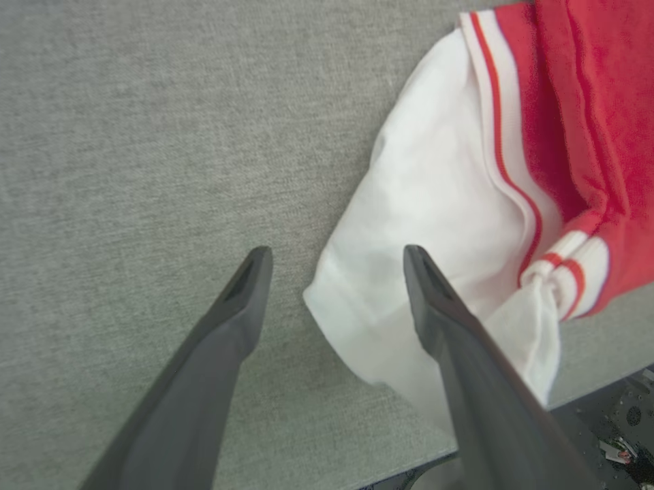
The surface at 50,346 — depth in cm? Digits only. 11.0
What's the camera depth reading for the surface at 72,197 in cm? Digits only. 10.8
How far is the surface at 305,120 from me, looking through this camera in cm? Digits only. 12.3
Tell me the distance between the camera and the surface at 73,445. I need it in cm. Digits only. 11.5
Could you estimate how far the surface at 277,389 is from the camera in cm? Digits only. 12.9
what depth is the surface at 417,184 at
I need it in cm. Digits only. 12.1
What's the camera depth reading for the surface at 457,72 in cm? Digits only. 12.4
